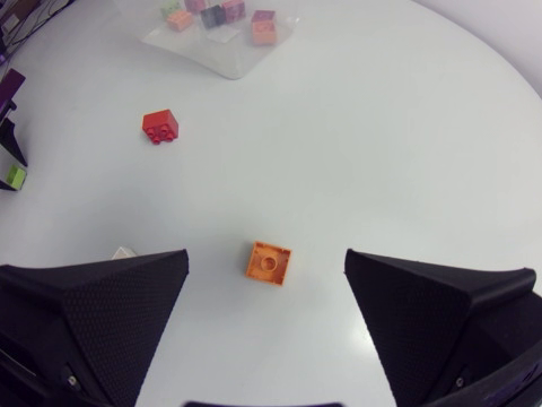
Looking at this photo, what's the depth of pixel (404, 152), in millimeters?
Its depth is about 255 mm.
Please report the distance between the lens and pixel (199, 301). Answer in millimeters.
It's roughly 219 mm from the lens.
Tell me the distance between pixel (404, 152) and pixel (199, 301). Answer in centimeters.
26.2 cm or so.
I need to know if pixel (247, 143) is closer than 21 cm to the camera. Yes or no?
no
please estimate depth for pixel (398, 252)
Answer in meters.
Maybe 0.225 m.
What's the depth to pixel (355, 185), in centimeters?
Estimated at 24.6 cm.
